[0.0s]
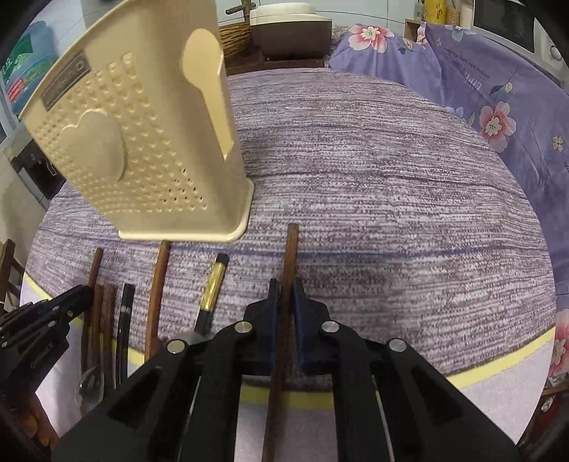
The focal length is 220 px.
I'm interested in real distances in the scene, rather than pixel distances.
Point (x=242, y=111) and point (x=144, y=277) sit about 24.8 centimetres from each other.
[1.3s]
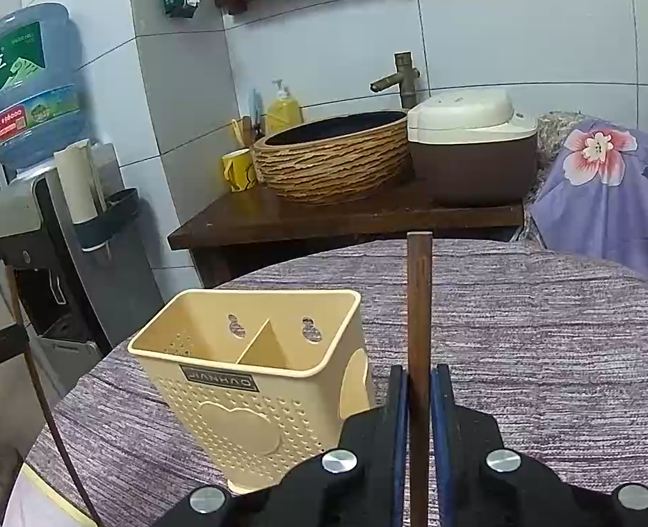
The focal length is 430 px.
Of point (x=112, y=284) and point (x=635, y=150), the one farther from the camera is point (x=112, y=284).
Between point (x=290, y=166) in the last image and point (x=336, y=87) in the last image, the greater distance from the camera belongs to point (x=336, y=87) in the last image.
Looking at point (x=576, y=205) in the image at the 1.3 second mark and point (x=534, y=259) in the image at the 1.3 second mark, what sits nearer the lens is point (x=534, y=259) in the image at the 1.3 second mark.
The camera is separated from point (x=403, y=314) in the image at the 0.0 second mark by 11.1 centimetres.
